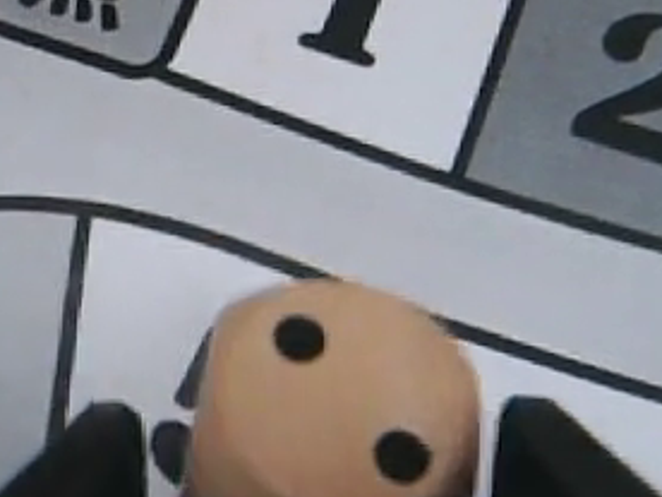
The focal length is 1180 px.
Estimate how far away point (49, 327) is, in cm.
16.9
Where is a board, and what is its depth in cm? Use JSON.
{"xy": [646, 92], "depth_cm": 17.7}
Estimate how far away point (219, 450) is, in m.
0.107
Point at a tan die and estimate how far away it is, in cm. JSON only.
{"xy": [327, 440], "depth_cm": 10.6}
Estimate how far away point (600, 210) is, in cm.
17.2
